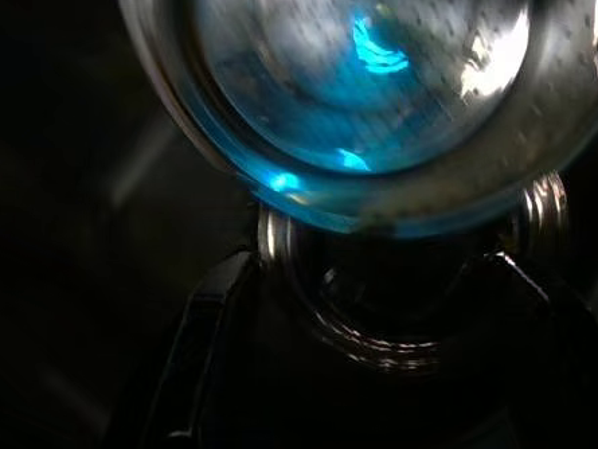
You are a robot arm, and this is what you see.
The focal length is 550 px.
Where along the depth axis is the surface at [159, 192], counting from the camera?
422 millimeters
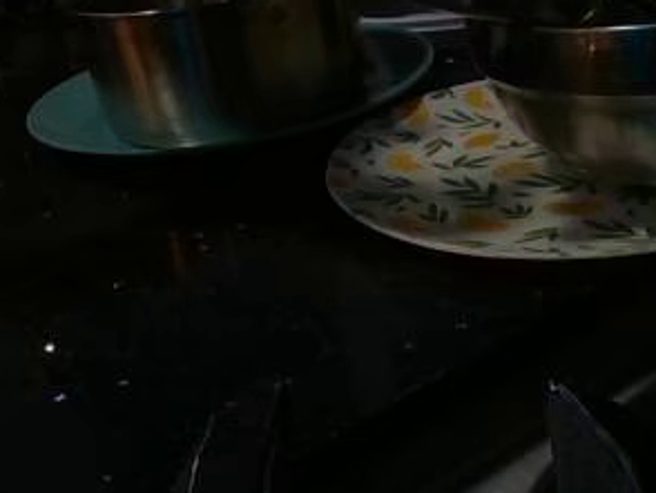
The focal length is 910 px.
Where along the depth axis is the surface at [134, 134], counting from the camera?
444 millimeters
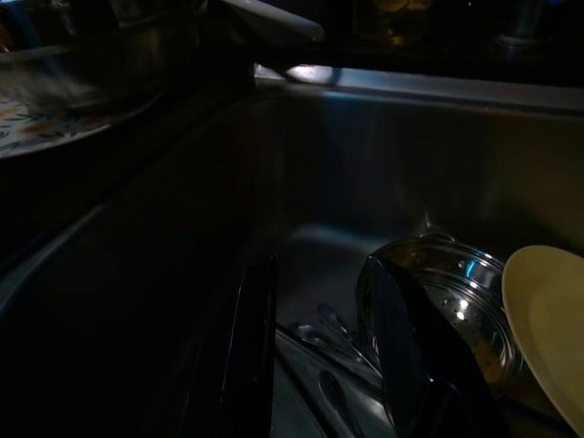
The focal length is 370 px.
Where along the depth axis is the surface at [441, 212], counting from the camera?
402 millimeters
